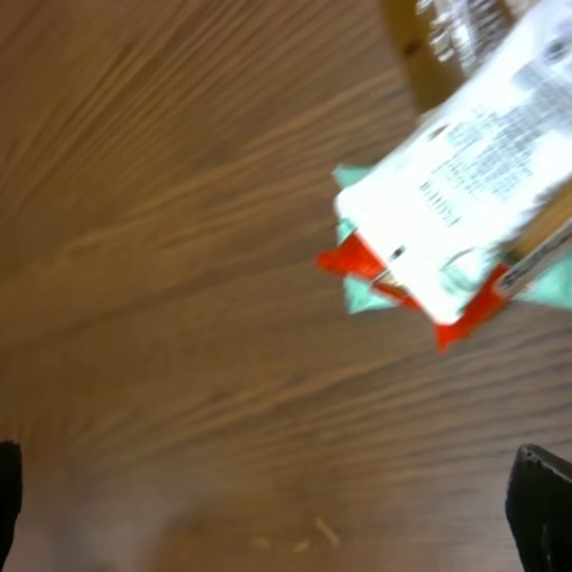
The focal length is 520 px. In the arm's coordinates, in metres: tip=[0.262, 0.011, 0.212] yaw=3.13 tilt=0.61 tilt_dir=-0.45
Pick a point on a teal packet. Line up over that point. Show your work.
Teal packet: at (561, 288)
Going straight down, the gripper lands at: (450, 315)
Error right in the picture: about 0.037 m
Error up in the picture: about 0.005 m
Picture right, in the arm's axes = (cos(yaw), sin(yaw)) = (cos(3.13), sin(3.13)) = (-1.000, 0.012)
Picture up, in the arm's axes = (-sin(yaw), cos(yaw)) = (-0.012, -1.000)
Move = error right * picture right + error up * picture up = 0.037 * (-1.000, 0.012) + 0.005 * (-0.012, -1.000) = (-0.037, -0.005) m
New position = tip + move = (0.262, 0.011) + (-0.037, -0.005) = (0.225, 0.006) m
Distance to move = sqrt((-0.037)^2 + (-0.005)^2) = 0.037 m
Lined up to begin with (within 0.02 m)? 0.037 >= 0.02, so no
